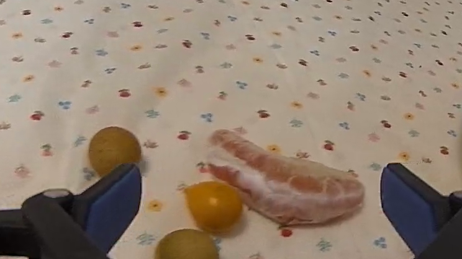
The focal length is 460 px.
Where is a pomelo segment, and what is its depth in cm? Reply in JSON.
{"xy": [288, 185], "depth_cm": 22.3}
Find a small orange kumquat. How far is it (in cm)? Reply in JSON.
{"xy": [213, 207], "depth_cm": 20.5}
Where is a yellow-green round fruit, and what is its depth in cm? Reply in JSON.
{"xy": [187, 258], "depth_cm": 17.7}
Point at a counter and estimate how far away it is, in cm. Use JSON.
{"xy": [145, 44], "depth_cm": 32.1}
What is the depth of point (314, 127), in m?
0.293
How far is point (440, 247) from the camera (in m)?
0.075
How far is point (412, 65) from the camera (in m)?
0.389
